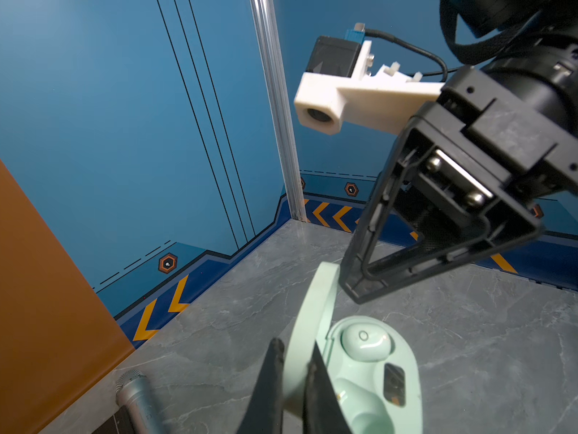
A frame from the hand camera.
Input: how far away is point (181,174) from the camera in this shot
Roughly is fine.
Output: About 0.57 metres.
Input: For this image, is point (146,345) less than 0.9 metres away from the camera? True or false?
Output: True.
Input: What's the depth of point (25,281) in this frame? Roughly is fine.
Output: About 0.40 metres.
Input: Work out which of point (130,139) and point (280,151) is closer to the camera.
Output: Point (130,139).
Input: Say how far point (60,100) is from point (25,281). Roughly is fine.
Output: About 0.28 metres.
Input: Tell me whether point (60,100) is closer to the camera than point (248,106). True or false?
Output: True.
